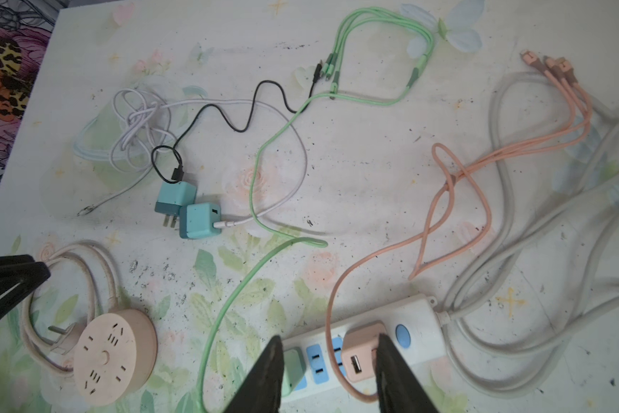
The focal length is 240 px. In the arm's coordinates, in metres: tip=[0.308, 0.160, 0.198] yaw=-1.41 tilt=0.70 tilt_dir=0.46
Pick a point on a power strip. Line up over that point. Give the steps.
Power strip: at (415, 314)
Where the gripper would land: (366, 291)
Offset right in the image ~ 0.049 m
Offset up in the image ~ -0.016 m
Image right, in the arm's axes = (cos(yaw), sin(yaw)) = (cos(-1.41), sin(-1.41)) = (0.160, -0.987)
Image up, in the arm's axes = (-sin(yaw), cos(yaw)) = (0.987, 0.160)
Move = offset right * image right + offset up * image up = 0.049 * (0.160, -0.987) + (-0.016) * (0.987, 0.160) = (-0.008, -0.051) m
Goal = tip + move = (0.308, 0.160) + (-0.008, -0.051) = (0.300, 0.109) m
Distance to move = sqrt((-0.008)**2 + (-0.051)**2) = 0.052 m
Lined up before moving (within 0.02 m)? 0.052 >= 0.02, so no
